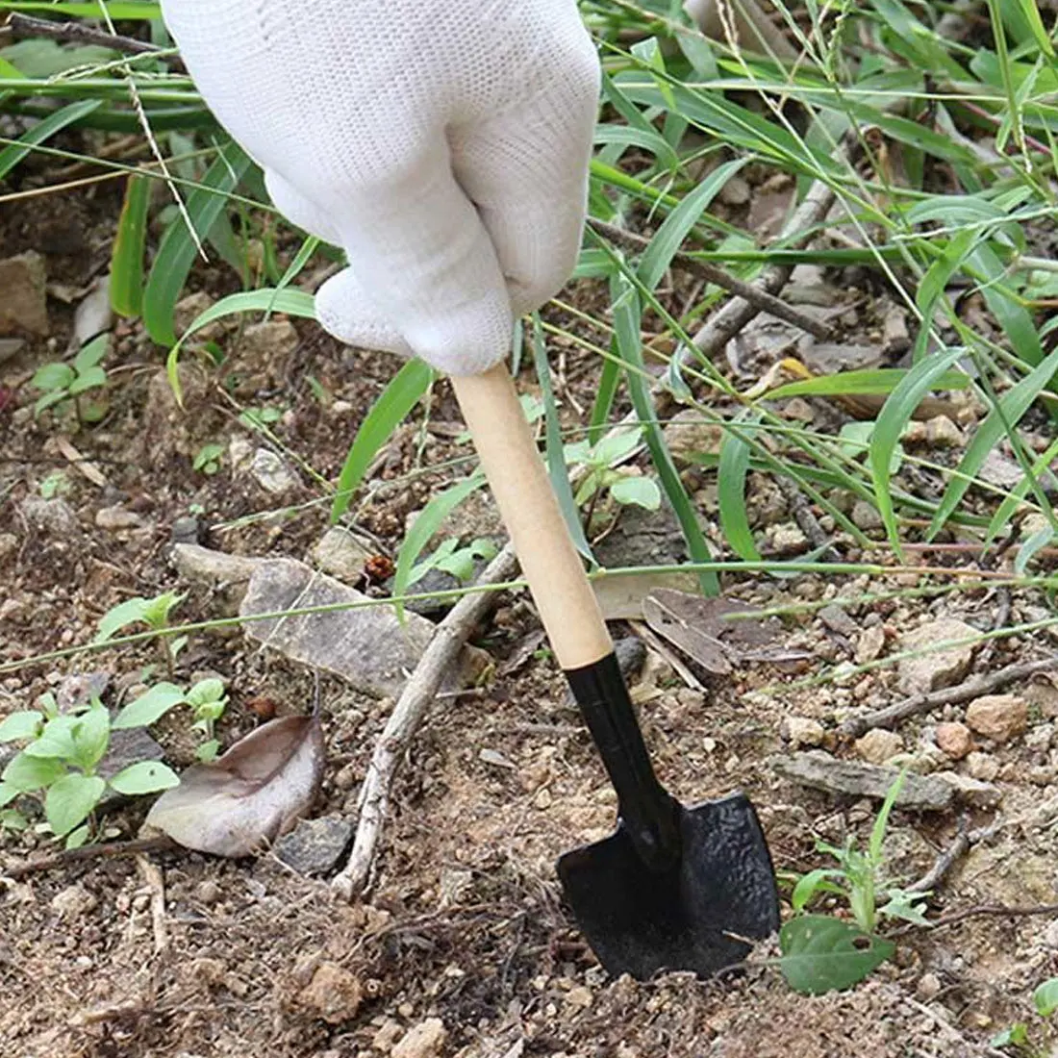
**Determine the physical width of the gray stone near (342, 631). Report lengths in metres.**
0.023 metres

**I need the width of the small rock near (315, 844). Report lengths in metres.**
0.015 metres

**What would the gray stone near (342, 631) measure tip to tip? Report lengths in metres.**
0.066 metres

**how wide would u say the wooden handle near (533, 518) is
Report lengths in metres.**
0.011 metres

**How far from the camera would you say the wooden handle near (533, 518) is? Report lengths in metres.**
0.636 metres

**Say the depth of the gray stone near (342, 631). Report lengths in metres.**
0.793 metres

